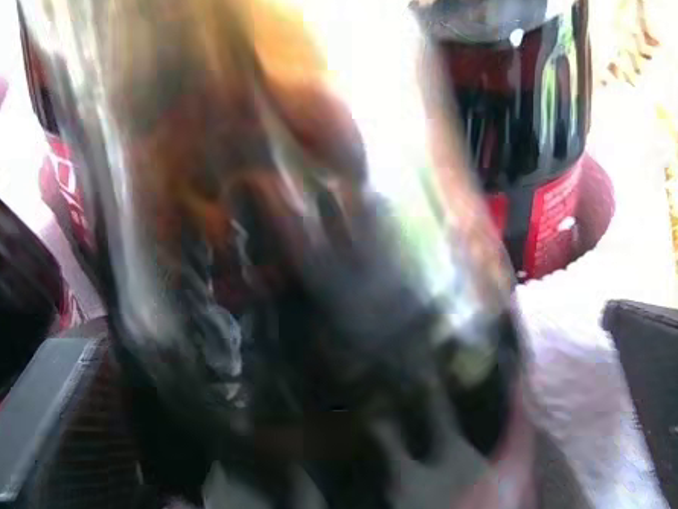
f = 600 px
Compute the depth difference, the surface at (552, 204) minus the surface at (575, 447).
3.8 centimeters

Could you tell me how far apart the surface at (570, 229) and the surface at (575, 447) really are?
5.8 centimeters

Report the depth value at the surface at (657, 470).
8.4 centimeters

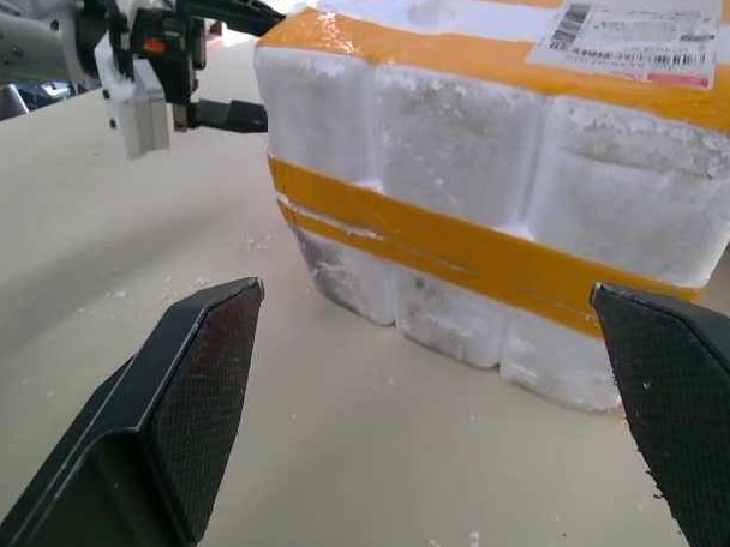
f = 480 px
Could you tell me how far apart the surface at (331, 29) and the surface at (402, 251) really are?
12.6 centimeters

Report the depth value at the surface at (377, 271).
31.0 centimeters

